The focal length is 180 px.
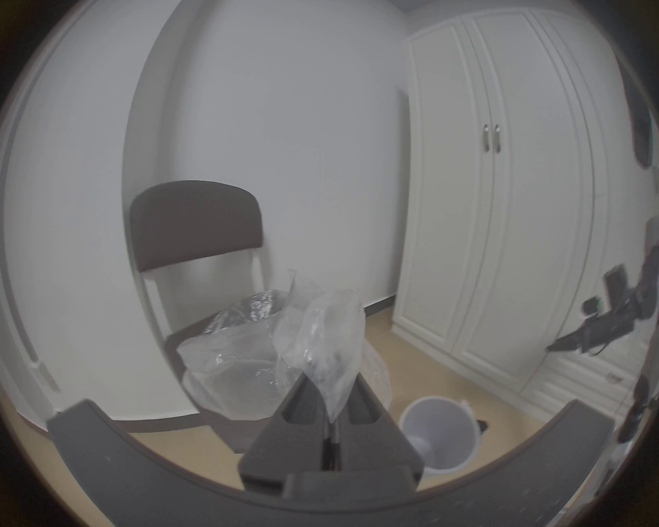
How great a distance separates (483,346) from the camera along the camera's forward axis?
572 millimetres

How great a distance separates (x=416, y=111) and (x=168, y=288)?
1.353 metres

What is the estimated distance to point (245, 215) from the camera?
513 millimetres

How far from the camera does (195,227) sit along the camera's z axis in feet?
1.243

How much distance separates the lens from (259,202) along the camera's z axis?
25.75 inches

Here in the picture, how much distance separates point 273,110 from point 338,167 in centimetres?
39.1

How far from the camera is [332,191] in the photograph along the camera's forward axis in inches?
32.21

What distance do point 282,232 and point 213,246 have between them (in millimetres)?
338

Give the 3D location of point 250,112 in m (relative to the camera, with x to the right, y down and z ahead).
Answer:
(-0.308, -0.594, 0.526)

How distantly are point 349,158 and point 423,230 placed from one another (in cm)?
51.3

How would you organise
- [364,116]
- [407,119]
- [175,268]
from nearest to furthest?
[175,268] → [364,116] → [407,119]

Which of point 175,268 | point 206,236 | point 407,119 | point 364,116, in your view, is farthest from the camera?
point 407,119

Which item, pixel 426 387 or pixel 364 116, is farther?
pixel 364 116

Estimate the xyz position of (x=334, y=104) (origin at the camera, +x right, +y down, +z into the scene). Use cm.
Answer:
(2.7, -77.5, 68.4)

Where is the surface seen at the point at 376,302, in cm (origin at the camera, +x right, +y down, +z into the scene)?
(33.5, 27.9, 121.9)

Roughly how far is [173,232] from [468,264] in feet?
3.266

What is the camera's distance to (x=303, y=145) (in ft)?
2.238

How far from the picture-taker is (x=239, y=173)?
0.584 metres

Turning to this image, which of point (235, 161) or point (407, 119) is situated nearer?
point (235, 161)

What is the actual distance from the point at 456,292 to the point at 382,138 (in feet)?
3.022

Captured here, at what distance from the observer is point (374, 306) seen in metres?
1.222

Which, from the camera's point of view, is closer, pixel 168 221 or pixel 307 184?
pixel 168 221

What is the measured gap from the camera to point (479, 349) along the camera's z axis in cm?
58.5
